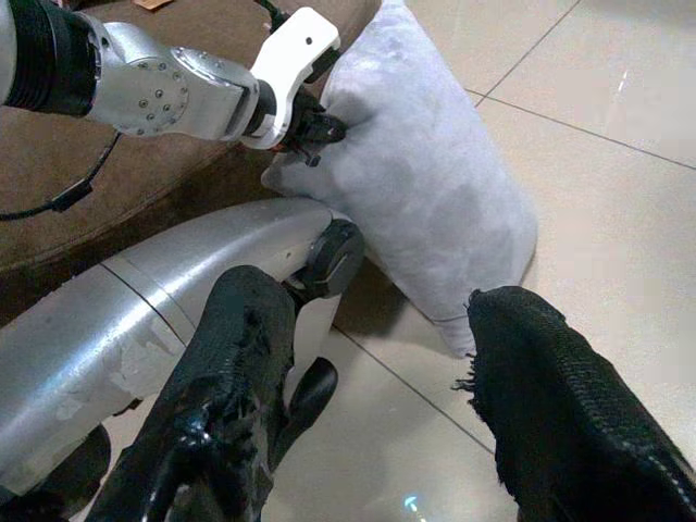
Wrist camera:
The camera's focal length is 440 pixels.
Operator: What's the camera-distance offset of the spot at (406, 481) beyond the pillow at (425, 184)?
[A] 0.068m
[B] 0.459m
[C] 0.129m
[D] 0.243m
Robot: [C] 0.129m
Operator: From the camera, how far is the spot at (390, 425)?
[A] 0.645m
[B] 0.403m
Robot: [A] 0.645m
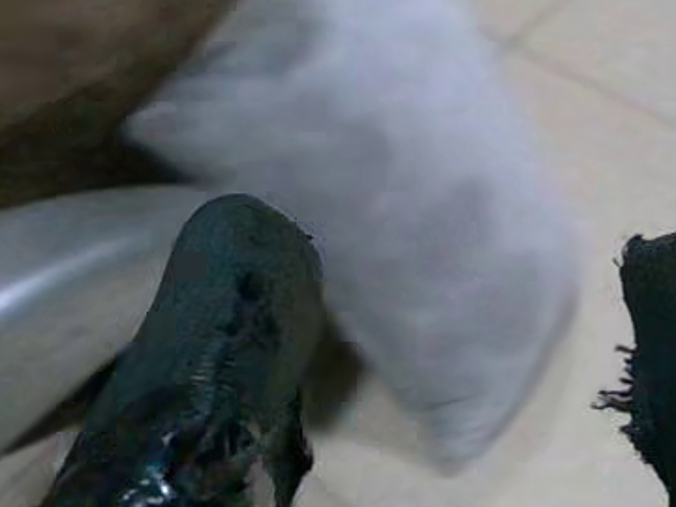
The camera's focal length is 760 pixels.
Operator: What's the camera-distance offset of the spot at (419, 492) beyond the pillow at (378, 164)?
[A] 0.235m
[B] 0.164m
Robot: [B] 0.164m
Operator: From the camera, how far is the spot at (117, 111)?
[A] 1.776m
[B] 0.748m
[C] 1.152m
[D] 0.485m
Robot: [D] 0.485m
